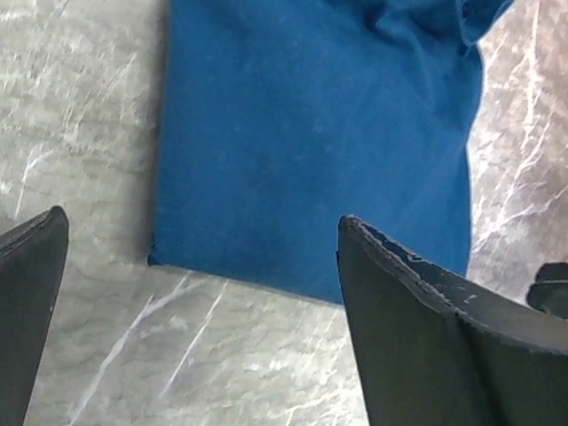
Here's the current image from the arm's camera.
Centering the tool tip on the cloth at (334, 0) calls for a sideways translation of 5.5 centimetres right.
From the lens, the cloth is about 23.4 centimetres away.
